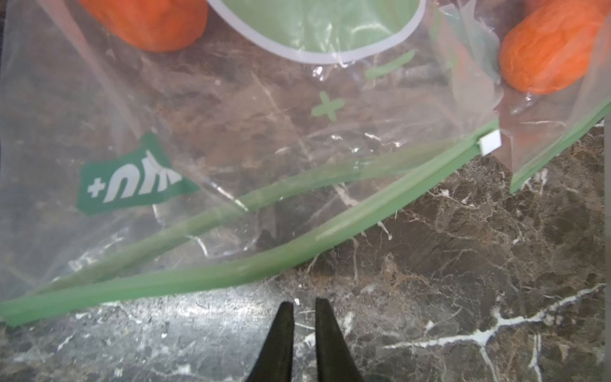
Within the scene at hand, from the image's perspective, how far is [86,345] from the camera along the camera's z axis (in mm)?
140

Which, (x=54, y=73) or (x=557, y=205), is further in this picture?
(x=557, y=205)

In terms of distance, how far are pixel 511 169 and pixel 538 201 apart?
0.044 metres

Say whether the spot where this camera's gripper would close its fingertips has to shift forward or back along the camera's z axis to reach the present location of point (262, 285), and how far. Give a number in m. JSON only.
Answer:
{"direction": "forward", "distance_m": 0.068}

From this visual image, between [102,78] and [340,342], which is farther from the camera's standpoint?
[102,78]

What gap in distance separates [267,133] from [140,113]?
9.0 cm

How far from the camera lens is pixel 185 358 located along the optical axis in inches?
5.94

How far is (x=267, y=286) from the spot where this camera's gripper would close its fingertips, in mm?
77

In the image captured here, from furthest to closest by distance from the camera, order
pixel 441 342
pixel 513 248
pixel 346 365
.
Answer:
1. pixel 513 248
2. pixel 441 342
3. pixel 346 365

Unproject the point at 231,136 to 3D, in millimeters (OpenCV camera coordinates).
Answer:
(-56, -38, 164)

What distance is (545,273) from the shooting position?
21.9 centimetres

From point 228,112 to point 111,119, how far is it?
78 millimetres

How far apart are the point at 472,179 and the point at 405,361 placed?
0.549 ft

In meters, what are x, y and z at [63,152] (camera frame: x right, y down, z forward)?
(-0.161, -0.023, 0.142)

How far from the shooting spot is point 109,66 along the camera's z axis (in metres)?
0.149

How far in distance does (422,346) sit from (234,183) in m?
0.208

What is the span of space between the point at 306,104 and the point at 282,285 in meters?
0.136

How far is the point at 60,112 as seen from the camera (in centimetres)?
14.2

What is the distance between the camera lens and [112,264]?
144mm

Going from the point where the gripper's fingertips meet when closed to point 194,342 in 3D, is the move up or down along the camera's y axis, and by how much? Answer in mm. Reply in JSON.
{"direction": "down", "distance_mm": 51}

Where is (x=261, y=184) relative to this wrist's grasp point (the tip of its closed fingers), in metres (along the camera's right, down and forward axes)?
(-0.034, -0.055, 0.072)

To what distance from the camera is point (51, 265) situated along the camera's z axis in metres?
0.138

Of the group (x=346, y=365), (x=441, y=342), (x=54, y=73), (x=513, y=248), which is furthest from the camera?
(x=513, y=248)

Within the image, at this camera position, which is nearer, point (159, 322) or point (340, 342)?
point (340, 342)

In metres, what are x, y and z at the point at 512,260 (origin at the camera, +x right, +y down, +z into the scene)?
(0.207, 0.065, 0.212)

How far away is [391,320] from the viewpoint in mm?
183

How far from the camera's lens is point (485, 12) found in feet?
0.729
